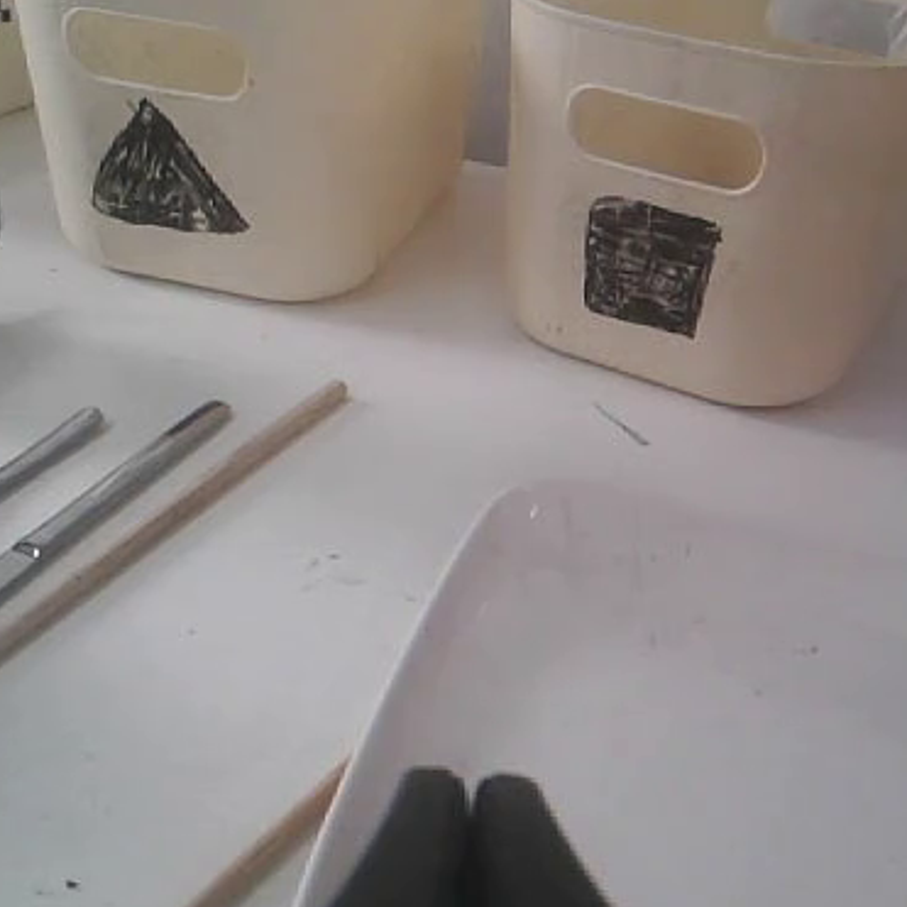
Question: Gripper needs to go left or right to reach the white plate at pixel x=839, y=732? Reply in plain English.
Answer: For alignment with the white plate at pixel x=839, y=732, the direction of travel is right.

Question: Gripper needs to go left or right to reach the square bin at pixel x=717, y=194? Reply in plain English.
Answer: For alignment with the square bin at pixel x=717, y=194, the direction of travel is right.

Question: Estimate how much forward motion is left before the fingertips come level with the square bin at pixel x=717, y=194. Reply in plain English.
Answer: The forward offset of the square bin at pixel x=717, y=194 from the gripper's fingertips along the tool axis is 0.376 m.

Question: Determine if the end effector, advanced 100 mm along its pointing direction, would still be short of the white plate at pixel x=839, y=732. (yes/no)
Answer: Yes

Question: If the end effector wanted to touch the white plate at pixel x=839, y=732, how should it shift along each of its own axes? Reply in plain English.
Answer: Measured from the fingertips in the gripper's frame, the white plate at pixel x=839, y=732 lies 0.114 m right, 0.113 m down and 0.216 m forward.

